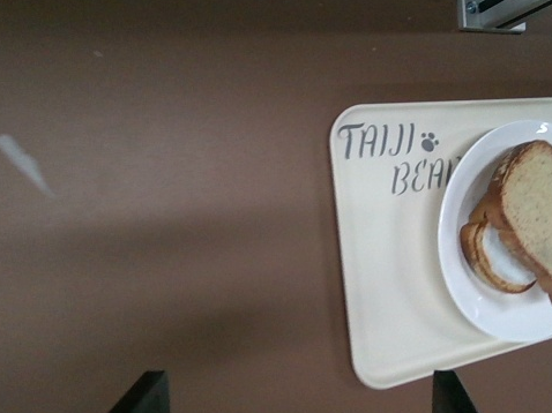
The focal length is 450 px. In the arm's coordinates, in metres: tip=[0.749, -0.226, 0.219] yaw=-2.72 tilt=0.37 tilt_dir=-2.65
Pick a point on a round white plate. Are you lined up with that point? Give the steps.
Round white plate: at (513, 316)
Spot straight below the gripper: (222, 271)
Error right in the picture ≈ 0.305 m
Error up in the picture ≈ -0.075 m
Picture right, in the arm's axes = (cos(yaw), sin(yaw)) = (cos(-2.72), sin(-2.72)) = (-0.912, -0.409)
Picture up, in the arm's axes = (-sin(yaw), cos(yaw)) = (0.409, -0.912)
Move = error right · picture right + error up · picture up = 0.305 · (-0.912, -0.409) + (-0.075) · (0.409, -0.912) = (-0.309, -0.056) m
Goal = tip + move = (0.749, -0.226) + (-0.309, -0.056) = (0.440, -0.282) m
Length of the move = √((-0.309)² + (-0.056)²) = 0.314 m
Lined up (within 0.02 m)? 0.314 ≥ 0.02, so no
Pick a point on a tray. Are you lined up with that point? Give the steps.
Tray: at (397, 151)
Spot straight below the gripper: (222, 271)
Error right in the picture ≈ 0.168 m
Error up in the picture ≈ 0.101 m
Picture right, in the arm's axes = (cos(yaw), sin(yaw)) = (cos(-2.72), sin(-2.72)) = (-0.912, -0.409)
Picture up, in the arm's axes = (-sin(yaw), cos(yaw)) = (0.409, -0.912)
Move = error right · picture right + error up · picture up = 0.168 · (-0.912, -0.409) + 0.101 · (0.409, -0.912) = (-0.112, -0.161) m
Goal = tip + move = (0.749, -0.226) + (-0.112, -0.161) = (0.637, -0.387) m
Length of the move = √((-0.112)² + (-0.161)²) = 0.196 m
Lined up (within 0.02 m)? 0.196 ≥ 0.02, so no
